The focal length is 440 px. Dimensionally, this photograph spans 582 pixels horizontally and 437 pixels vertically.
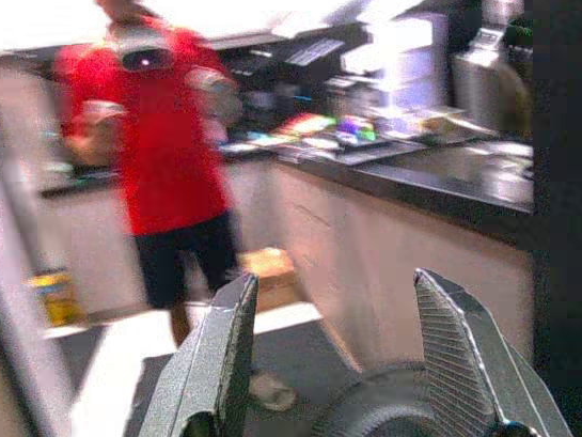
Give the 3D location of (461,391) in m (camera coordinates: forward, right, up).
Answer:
(0.079, 0.031, -0.032)

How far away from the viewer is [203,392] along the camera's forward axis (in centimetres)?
7.0

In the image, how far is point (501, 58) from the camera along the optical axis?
3.631 ft

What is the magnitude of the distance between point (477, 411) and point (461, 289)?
0.027 m

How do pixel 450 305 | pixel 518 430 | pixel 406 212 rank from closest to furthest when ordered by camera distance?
1. pixel 518 430
2. pixel 450 305
3. pixel 406 212

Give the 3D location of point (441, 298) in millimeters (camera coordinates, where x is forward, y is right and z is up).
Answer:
(90, 31, -17)

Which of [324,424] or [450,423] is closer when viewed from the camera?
[450,423]

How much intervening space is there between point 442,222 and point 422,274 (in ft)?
2.487

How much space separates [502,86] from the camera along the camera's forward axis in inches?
45.97

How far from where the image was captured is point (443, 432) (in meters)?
0.085

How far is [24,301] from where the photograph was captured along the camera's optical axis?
3.639ft

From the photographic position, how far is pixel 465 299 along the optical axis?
0.088 m

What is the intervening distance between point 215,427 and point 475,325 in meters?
0.050

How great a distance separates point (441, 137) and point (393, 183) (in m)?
0.495

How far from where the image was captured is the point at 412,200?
88.3 centimetres

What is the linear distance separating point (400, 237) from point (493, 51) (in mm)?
534

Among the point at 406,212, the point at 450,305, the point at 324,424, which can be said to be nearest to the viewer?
the point at 450,305

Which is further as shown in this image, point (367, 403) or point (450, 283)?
point (367, 403)

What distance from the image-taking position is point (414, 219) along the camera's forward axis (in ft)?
2.978

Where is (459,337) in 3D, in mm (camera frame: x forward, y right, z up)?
(82, 32, -23)

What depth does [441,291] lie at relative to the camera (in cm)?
9.1

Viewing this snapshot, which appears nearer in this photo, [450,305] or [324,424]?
[450,305]

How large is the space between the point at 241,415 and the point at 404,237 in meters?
0.910
